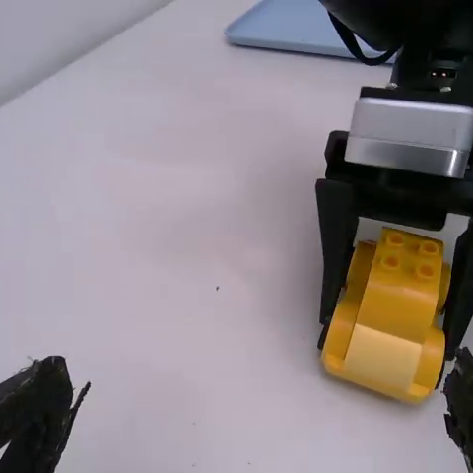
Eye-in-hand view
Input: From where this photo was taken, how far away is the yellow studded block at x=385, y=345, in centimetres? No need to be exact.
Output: I'd say 18 centimetres.
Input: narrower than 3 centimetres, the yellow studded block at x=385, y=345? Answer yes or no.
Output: No
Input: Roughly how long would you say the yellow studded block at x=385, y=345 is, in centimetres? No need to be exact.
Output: It's about 8 centimetres long.
